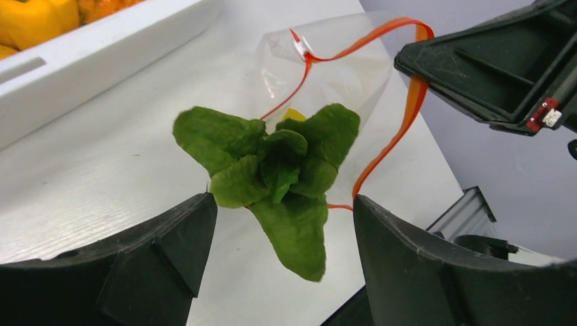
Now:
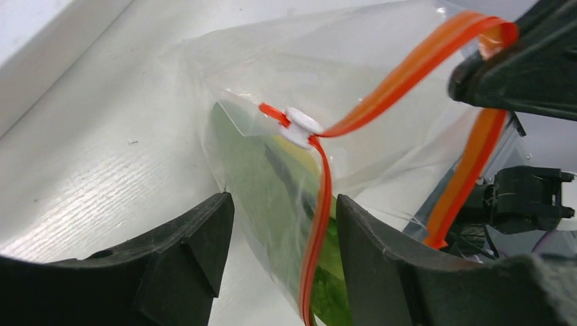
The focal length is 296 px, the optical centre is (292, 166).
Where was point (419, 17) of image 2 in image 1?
[398, 106]
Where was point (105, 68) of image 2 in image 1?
[130, 97]
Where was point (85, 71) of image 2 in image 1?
[114, 96]
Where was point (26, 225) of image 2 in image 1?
[28, 202]
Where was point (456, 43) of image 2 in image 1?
moved
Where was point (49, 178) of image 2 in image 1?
[59, 169]
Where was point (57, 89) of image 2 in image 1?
[89, 105]
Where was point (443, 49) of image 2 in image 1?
moved
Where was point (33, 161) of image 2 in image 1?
[52, 153]
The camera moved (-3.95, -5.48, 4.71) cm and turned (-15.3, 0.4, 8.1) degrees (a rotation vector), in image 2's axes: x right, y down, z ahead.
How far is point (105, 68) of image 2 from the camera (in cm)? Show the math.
Same point in image 1: (130, 97)
Lens distortion: small
Corrected for the turn = (130, 97) rotated by (15.3, -0.4, -8.1) degrees = (97, 33)
Disparity in y = 33 − 68 = -35 px
Pixels from centre = 33 − 166 = -133 px
Depth = (focal length × move down − pixels from centre × move ahead) ÷ disparity = (296 × (-5.48) − (-133) × 4.71) ÷ (-35) = (-1622.08 − (-626.43)) ÷ (-35) = -995.65 ÷ (-35) = 28.4 cm
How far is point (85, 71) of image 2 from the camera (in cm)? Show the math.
Same point in image 1: (114, 96)
Lens distortion: small
Corrected for the turn = (114, 96) rotated by (15.3, -0.4, -8.1) degrees = (79, 35)
Disparity in y = 35 − 71 = -36 px
Pixels from centre = 35 − 166 = -131 px
Depth = (focal length × move down − pixels from centre × move ahead) ÷ disparity = (296 × (-5.48) − (-131) × 4.71) ÷ (-36) = (-1622.08 − (-617.01)) ÷ (-36) = -1005.07 ÷ (-36) = 27.9 cm
